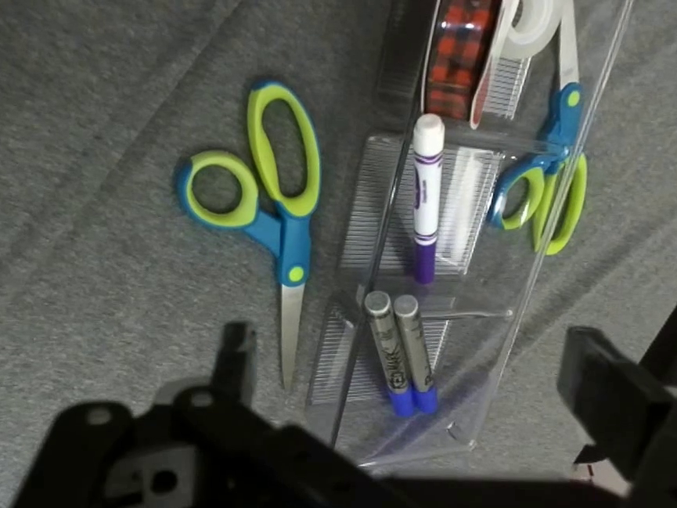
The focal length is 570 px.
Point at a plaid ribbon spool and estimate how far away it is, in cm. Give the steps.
Location: (465, 30)
Edge pixels: (431, 48), (484, 61)
Size in pixels = sqrt((484 - 431)^2 + (61 - 48)^2) = 55 px
True size ≈ 2.5 cm
Depth = focal length * true size / size in pixels = 570 * 2.5 / 55 = 25.9 cm
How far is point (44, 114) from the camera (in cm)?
27.5
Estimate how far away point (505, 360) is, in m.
0.488
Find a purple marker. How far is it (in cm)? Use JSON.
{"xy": [430, 127], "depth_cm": 28.9}
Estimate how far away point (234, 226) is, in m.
0.327
